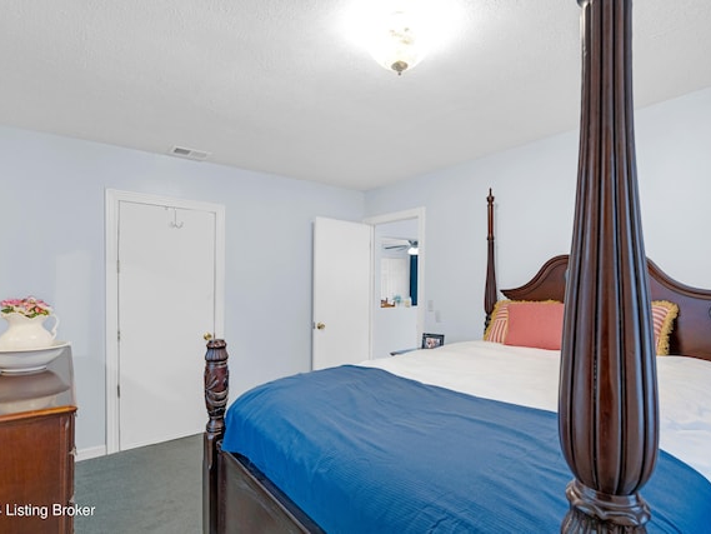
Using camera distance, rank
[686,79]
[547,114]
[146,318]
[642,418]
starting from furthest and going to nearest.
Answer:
[146,318] → [547,114] → [686,79] → [642,418]

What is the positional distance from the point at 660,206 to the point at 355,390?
219 cm

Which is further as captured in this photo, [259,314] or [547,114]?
[259,314]

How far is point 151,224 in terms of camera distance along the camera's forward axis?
11.3 ft

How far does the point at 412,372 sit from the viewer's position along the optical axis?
6.81 feet

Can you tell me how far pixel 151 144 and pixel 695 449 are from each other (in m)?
3.55

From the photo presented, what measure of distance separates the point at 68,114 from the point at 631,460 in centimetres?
327

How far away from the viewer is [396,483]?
1.04 m

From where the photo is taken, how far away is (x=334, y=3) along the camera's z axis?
160 centimetres

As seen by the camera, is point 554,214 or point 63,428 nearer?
point 63,428

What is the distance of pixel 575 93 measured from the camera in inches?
92.6

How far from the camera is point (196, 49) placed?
1923mm

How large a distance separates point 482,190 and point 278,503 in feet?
9.52

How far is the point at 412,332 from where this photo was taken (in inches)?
252

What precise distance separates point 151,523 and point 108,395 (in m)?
1.31

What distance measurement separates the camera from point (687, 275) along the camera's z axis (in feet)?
7.95

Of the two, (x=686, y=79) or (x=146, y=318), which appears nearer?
(x=686, y=79)

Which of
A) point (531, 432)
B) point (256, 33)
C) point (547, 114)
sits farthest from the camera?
point (547, 114)

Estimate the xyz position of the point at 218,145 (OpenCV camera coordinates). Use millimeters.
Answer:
(-1069, -942, 3277)

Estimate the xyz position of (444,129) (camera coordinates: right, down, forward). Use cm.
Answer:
(61, -95, 292)

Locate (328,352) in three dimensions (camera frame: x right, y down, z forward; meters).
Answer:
(-0.28, 0.87, 4.29)

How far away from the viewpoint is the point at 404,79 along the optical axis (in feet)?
7.24

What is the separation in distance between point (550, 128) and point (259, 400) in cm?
258
